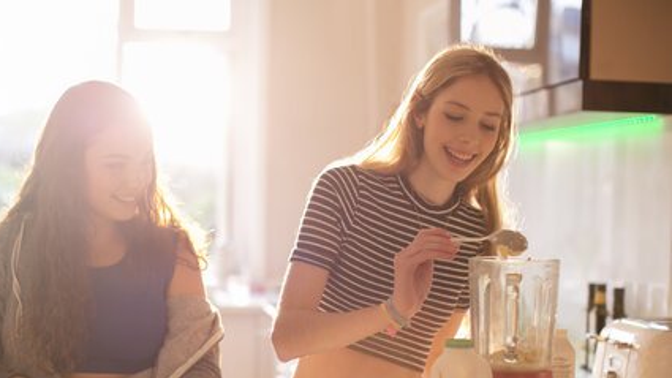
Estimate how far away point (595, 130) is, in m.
2.306
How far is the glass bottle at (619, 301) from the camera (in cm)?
218.8
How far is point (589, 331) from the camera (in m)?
2.320
